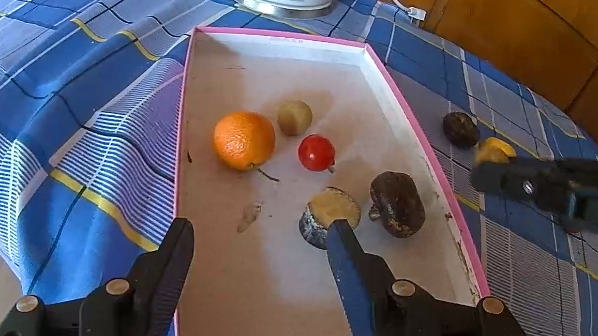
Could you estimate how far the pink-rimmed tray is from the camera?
About 15.2 centimeters

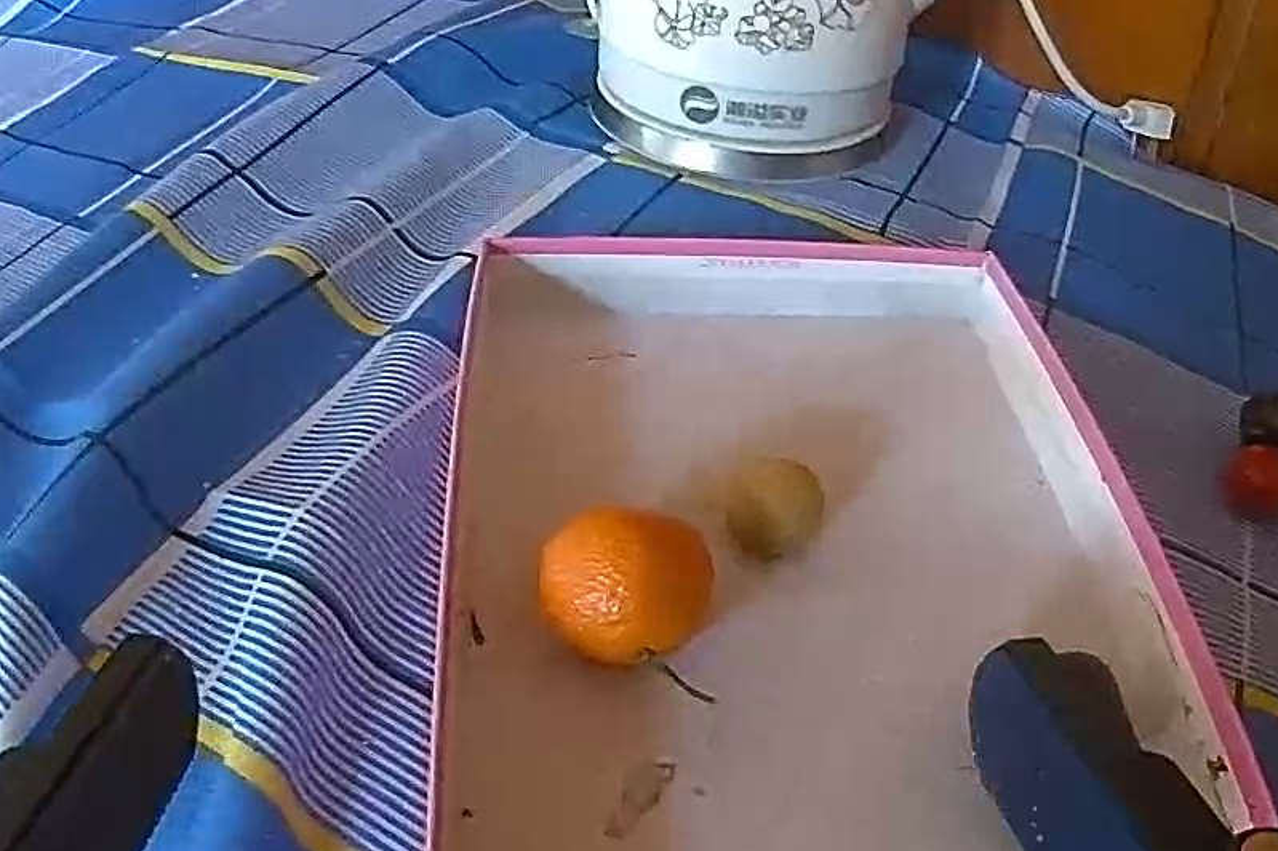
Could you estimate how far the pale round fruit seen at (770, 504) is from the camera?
About 25.6 centimeters

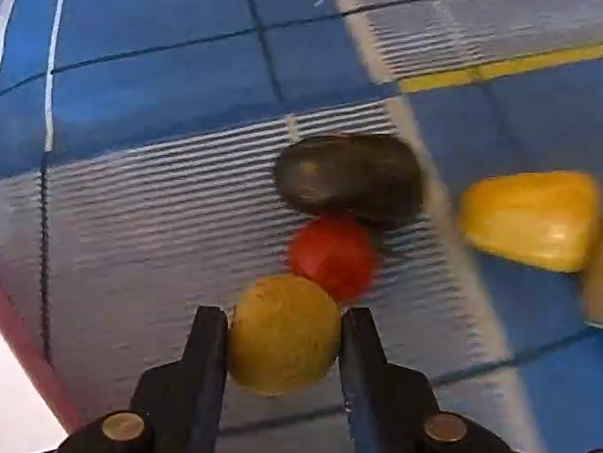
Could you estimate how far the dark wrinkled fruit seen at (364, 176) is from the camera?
About 14.6 centimeters

